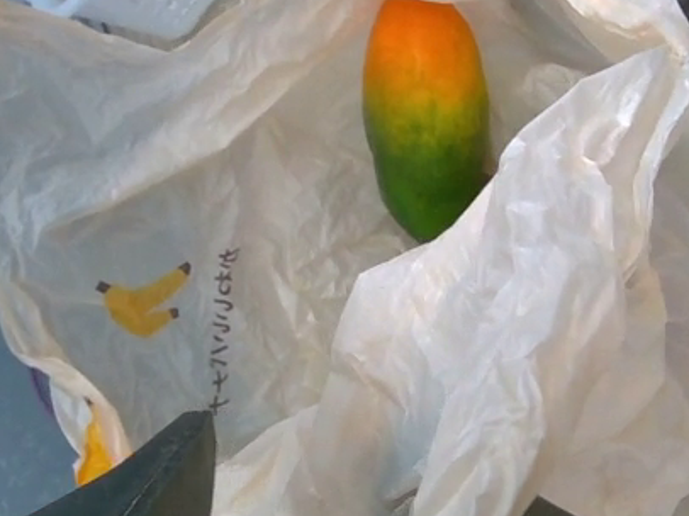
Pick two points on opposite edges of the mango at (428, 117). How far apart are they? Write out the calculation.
Real span ~ 5.5 cm
Opposite edges: (363, 120), (487, 115)
Span in pixels = sqrt((487 - 363)**2 + (120 - 115)**2) = 124 px
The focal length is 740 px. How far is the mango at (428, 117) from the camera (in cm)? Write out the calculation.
Distance = focal length * real span / span in pixels = 740 * 5.5 / 124 = 32.8 cm
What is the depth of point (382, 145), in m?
0.339
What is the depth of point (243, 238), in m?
0.328
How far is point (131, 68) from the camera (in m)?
0.289
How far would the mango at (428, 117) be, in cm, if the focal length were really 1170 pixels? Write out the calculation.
Distance = focal length * real span / span in pixels = 1170 * 5.5 / 124 = 51.9 cm
